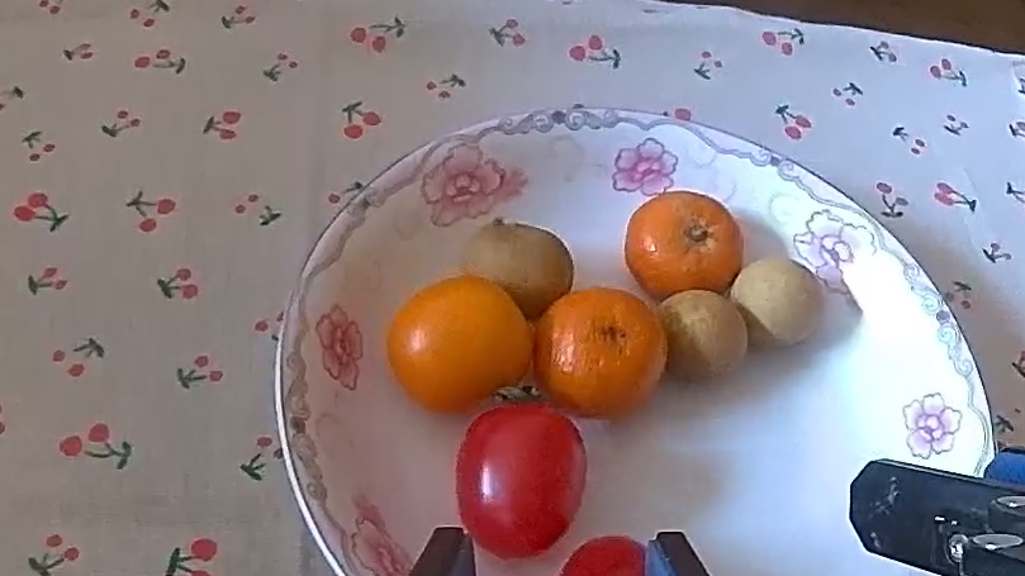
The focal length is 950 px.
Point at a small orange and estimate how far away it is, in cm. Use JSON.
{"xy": [459, 339], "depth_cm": 23.0}
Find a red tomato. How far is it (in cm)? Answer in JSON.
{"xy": [522, 453], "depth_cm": 21.5}
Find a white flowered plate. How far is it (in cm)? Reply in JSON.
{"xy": [748, 465], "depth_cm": 25.5}
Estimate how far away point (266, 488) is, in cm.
23.1
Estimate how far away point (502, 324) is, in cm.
23.3
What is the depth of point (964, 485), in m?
0.163
